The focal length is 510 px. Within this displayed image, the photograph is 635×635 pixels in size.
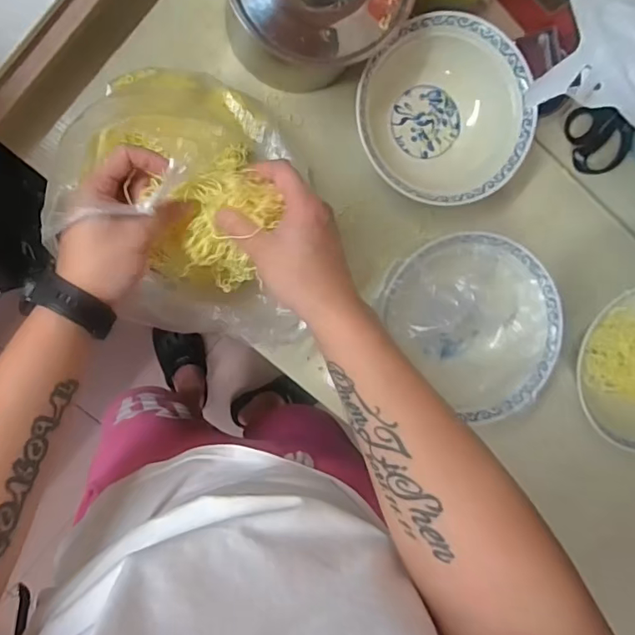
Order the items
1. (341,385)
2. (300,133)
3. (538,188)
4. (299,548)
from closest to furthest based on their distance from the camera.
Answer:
(299,548), (341,385), (300,133), (538,188)

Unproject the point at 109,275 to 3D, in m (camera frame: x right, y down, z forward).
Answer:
(-0.154, -0.031, 0.354)

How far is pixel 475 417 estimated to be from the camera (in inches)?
21.37

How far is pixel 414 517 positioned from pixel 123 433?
0.398 meters

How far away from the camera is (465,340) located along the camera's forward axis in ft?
1.915

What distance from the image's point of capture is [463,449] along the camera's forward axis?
358 mm

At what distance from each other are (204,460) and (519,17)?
610mm

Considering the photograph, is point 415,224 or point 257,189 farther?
point 415,224

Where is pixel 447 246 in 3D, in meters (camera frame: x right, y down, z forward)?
(0.117, -0.069, 0.508)

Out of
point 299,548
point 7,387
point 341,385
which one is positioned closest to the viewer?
point 7,387

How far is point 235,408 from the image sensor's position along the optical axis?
131.7cm

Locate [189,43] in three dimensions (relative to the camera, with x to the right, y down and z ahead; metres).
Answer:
(-0.140, -0.295, 0.526)

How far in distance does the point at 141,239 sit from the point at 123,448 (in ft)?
1.006

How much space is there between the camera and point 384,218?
1.969 feet

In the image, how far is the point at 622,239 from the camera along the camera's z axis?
68.8 cm

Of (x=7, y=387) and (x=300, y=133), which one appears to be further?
(x=300, y=133)

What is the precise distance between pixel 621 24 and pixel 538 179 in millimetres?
277

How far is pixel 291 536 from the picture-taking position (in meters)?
0.360

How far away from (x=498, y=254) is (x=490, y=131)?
14.7 centimetres

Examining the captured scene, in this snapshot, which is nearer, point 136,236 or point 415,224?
point 136,236

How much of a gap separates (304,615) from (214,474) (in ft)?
0.638

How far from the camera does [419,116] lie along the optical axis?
58.8cm

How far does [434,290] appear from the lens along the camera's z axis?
0.491 meters
